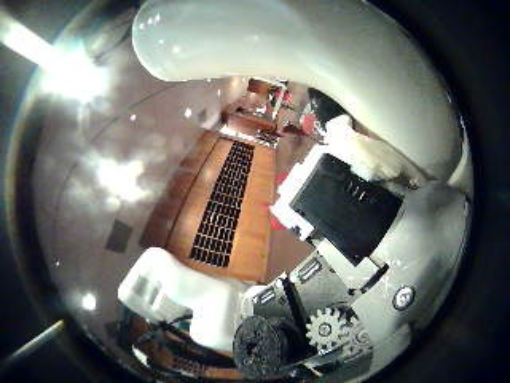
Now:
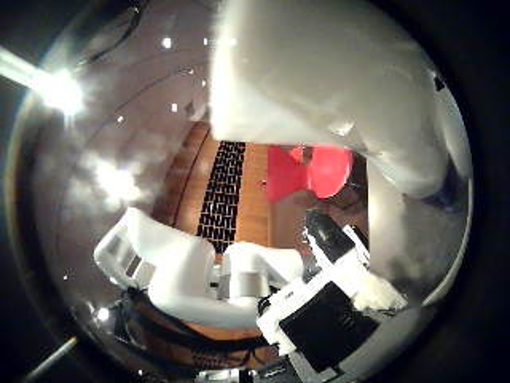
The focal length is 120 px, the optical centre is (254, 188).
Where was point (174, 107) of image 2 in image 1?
[188, 112]
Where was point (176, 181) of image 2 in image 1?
[179, 186]
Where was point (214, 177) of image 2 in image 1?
[218, 188]
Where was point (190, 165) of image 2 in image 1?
[195, 172]
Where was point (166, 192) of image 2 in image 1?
[168, 196]
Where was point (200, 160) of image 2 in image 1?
[205, 169]
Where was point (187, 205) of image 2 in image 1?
[188, 212]
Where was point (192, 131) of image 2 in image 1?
[201, 139]
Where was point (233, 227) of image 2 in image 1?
[231, 240]
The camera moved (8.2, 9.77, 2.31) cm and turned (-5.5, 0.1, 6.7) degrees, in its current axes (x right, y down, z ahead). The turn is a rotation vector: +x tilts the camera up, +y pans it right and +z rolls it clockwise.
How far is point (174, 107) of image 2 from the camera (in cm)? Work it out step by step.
In image 1: (188, 112)
Lens distortion: too large to triangulate
Depth by eye ≈ 245.6 cm
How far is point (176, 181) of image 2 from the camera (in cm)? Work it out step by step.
In image 1: (179, 186)
Lens distortion: too large to triangulate
Depth by eye ≈ 284.7 cm
